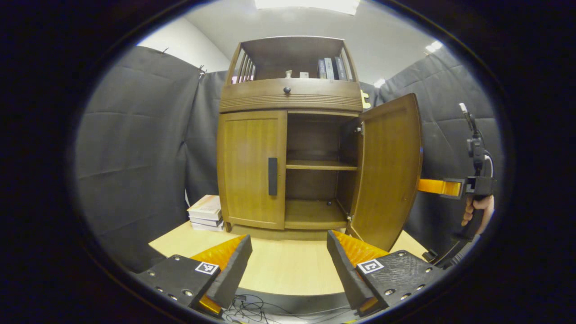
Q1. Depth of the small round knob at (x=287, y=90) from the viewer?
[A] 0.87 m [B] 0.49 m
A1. [B]

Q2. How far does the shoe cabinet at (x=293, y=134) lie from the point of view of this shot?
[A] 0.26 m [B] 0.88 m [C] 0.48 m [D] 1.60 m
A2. [B]

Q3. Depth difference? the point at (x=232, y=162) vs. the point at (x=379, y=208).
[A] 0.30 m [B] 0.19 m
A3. [B]

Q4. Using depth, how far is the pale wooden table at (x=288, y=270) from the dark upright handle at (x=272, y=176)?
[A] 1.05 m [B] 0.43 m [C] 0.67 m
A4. [B]

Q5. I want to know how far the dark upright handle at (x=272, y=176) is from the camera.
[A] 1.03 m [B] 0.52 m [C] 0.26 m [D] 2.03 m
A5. [B]

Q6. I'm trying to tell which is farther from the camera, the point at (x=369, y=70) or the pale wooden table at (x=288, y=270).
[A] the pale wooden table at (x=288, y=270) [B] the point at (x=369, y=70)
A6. [B]

